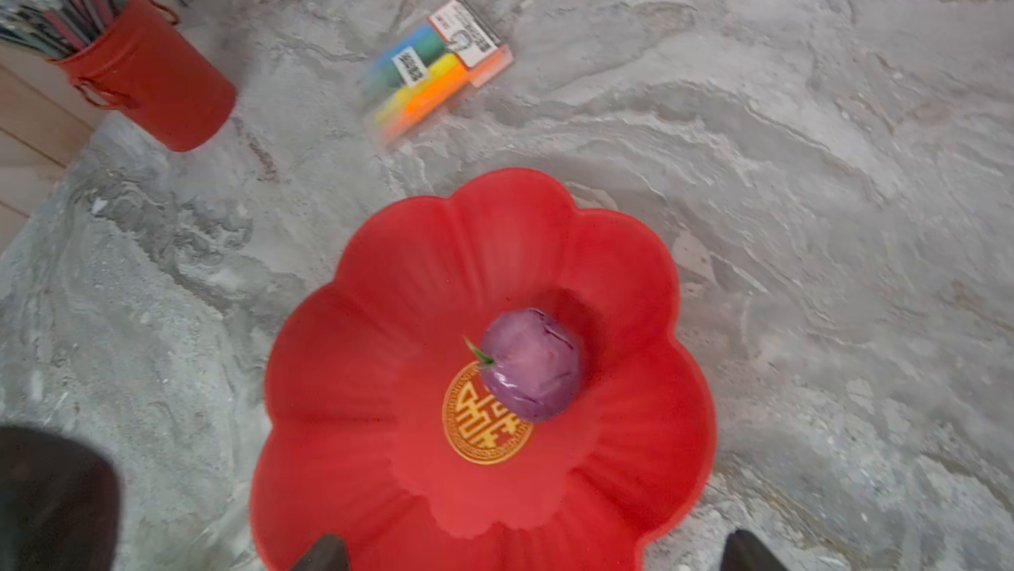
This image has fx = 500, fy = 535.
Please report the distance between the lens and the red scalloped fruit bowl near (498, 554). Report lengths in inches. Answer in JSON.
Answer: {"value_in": 10.5}
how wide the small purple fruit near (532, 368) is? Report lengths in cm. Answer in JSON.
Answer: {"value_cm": 5.1}
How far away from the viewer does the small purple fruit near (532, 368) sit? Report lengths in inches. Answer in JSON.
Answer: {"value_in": 10.1}
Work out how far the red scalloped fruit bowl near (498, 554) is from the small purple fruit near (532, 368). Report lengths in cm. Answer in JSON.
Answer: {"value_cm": 9.6}
